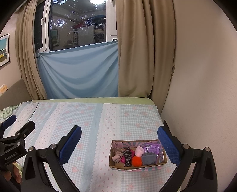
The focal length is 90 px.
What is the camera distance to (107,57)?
95.2 cm

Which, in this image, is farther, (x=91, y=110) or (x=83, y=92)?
(x=83, y=92)

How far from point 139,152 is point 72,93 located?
3.750 ft

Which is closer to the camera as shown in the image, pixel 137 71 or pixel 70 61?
pixel 137 71

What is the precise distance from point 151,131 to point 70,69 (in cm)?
112.9

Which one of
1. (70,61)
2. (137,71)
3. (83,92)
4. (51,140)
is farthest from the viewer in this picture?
(83,92)

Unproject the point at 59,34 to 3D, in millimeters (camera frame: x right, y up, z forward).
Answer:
(-770, 862, 753)

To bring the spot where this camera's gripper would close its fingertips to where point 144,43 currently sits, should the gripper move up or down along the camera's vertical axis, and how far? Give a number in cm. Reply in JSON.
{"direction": "up", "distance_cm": 51.7}

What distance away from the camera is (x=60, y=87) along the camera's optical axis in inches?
43.39

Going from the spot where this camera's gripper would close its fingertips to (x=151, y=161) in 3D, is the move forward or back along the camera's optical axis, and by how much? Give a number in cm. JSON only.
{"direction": "forward", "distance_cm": 26.1}

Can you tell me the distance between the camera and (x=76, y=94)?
120.1cm

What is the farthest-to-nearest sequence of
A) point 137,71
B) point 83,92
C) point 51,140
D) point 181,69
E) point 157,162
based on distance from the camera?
point 83,92, point 137,71, point 181,69, point 51,140, point 157,162

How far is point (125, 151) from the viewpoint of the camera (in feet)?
1.529

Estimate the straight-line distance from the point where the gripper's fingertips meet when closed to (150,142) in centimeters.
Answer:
46.9

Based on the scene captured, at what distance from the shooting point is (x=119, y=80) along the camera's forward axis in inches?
36.86

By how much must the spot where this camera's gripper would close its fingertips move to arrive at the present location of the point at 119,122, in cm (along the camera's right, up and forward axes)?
(0.5, -14.4, 60.6)

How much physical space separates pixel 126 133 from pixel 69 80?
983 millimetres

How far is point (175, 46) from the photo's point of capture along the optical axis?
615 mm

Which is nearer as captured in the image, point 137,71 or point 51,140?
point 51,140

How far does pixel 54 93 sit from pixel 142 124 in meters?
1.335

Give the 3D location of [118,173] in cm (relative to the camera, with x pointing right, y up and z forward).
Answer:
(0.2, -43.3, 40.9)

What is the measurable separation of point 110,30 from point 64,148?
1061 millimetres

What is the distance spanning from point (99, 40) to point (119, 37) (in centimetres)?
31.5

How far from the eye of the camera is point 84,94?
3.975ft

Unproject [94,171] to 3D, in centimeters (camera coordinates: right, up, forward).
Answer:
(-14.7, -43.4, 41.2)

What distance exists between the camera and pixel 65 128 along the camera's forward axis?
666 millimetres

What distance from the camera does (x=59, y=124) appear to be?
69.5cm
